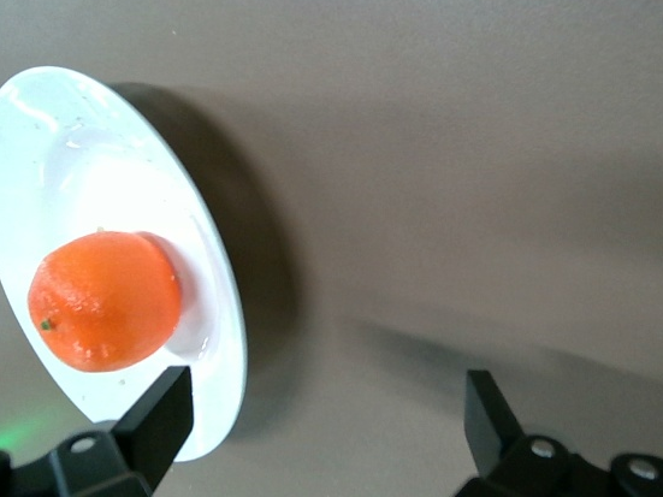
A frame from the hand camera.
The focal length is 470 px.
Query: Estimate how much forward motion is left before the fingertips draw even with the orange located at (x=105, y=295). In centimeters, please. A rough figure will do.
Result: 6 cm.
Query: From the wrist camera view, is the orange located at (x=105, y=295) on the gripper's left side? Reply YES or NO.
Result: YES
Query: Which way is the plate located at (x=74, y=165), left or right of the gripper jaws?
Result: Pretty sure it's left.
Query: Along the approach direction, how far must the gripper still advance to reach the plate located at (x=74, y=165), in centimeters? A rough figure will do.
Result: Looks like 11 cm.
